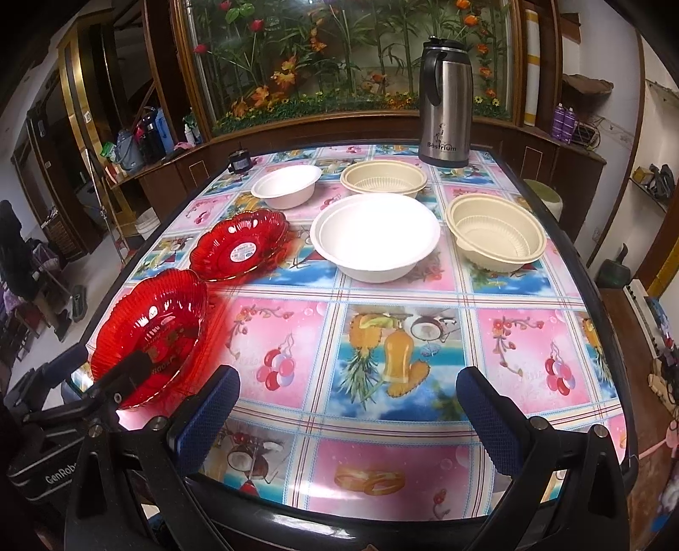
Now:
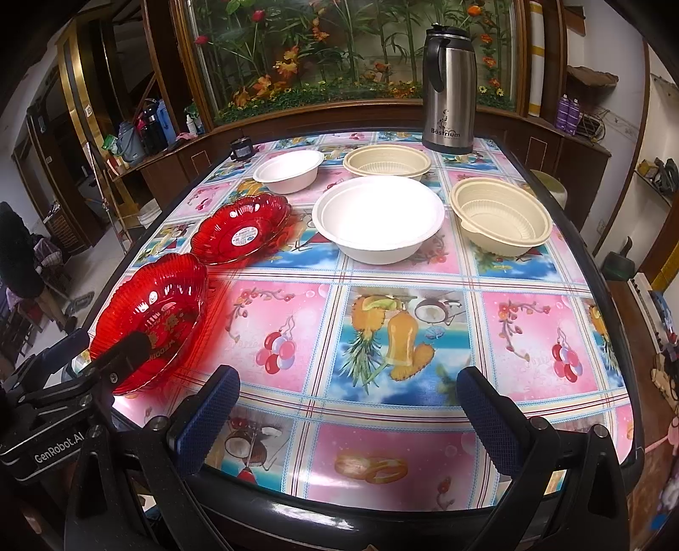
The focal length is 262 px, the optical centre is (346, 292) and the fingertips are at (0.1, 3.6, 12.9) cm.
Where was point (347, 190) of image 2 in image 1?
[344, 208]
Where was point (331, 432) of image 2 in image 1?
[331, 447]
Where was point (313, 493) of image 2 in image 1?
[313, 504]
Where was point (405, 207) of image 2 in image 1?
[402, 225]
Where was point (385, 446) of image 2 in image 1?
[383, 460]
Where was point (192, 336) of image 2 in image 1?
[193, 353]
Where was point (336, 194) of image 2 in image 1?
[334, 211]
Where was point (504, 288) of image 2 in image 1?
[498, 304]
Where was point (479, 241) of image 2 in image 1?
[474, 258]
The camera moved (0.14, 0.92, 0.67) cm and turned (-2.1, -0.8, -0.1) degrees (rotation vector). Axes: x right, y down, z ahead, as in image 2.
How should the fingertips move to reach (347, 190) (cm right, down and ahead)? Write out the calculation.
Same point in image 1: (344, 208)
Lens distortion: small
Corrected for the turn = (344, 208) rotated by (2.1, 0.8, 0.1) degrees = (348, 197)
Disparity in y = 197 - 190 = 7 px, too small to triangulate
Depth ~ 32.7 cm
Right of the camera ~ 0.1 cm
Down from the camera ~ -13.3 cm
Offset = (right, down, depth) - fingertips = (0.1, -13.3, 32.7) - (0.1, 3.6, 12.9) = (0.0, -16.9, 19.8) cm
Is that point where the fingertips would close? no
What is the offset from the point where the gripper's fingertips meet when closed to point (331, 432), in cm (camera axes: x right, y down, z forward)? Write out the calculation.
Same point in image 1: (331, 447)
Lens distortion: too large to triangulate
Depth ~ 18.5 cm
Right of the camera ~ -1.2 cm
Down from the camera ~ 11.1 cm
Offset = (right, down, depth) - fingertips = (-1.2, 11.1, 18.5) - (0.1, 3.6, 12.9) = (-1.3, 7.5, 5.6) cm
Is that point where the fingertips would close? no
